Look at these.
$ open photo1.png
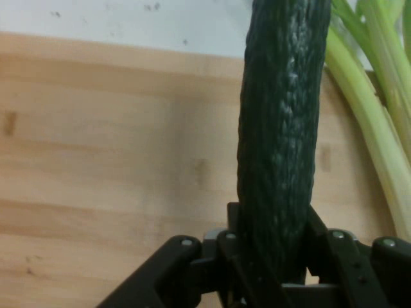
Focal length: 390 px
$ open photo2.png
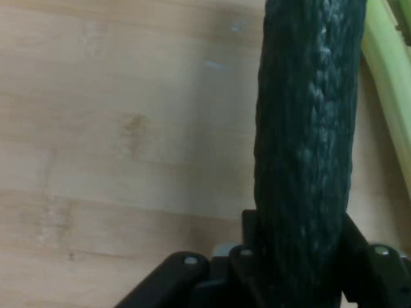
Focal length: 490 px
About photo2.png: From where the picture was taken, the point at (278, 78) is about 5.6 inches away.
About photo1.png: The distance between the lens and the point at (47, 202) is 11.5 inches.
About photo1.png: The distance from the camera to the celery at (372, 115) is 11.3 inches.
